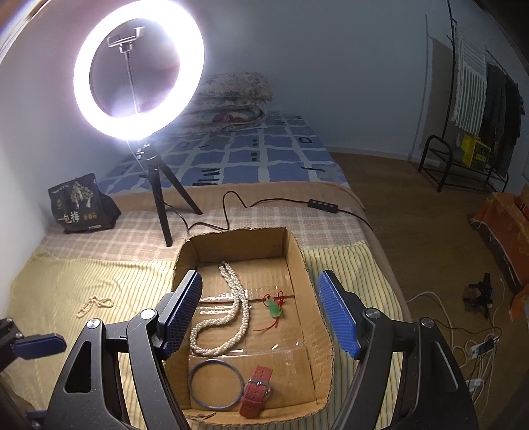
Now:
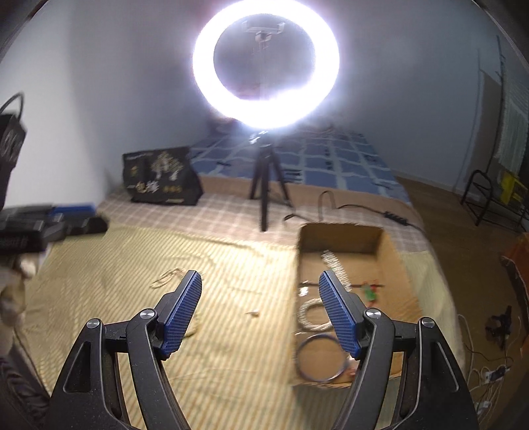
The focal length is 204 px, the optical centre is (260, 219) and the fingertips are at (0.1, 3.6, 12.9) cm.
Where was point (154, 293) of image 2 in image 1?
[80, 323]
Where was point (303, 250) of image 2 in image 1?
[199, 265]
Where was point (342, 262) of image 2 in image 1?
[239, 275]
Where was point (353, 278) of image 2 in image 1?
[256, 291]
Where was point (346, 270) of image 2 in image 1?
[245, 282]
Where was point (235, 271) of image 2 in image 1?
[137, 295]
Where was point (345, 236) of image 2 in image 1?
[242, 243]
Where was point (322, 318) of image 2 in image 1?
[214, 341]
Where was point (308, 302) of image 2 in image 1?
[200, 324]
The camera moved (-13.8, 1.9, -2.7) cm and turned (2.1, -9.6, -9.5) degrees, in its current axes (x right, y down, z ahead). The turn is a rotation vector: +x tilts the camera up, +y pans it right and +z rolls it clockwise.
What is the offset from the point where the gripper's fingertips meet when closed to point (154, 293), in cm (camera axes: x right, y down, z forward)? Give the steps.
Match in image 1: (80, 323)
Lens distortion: too large to triangulate
Depth by eye ≈ 29.9 cm
Right of the camera ≈ -18.0 cm
Down from the camera ≈ 12.7 cm
From the fingertips = (right, down, depth) - fingertips = (-18.0, 12.7, 29.9) - (0.1, 3.6, 12.9) = (-18.1, 9.1, 17.0) cm
Is that point where the fingertips would close? no
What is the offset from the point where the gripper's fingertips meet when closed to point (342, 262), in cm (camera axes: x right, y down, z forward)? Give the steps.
Match in image 1: (239, 275)
Lens distortion: too large to triangulate
Depth by eye ≈ 34.4 cm
Right of the camera ≈ 14.9 cm
Down from the camera ≈ 7.8 cm
From the fingertips = (right, down, depth) - fingertips = (14.9, 7.8, 34.4) - (0.1, 3.6, 12.9) = (14.8, 4.2, 21.5) cm
Is that point where the fingertips would close? no
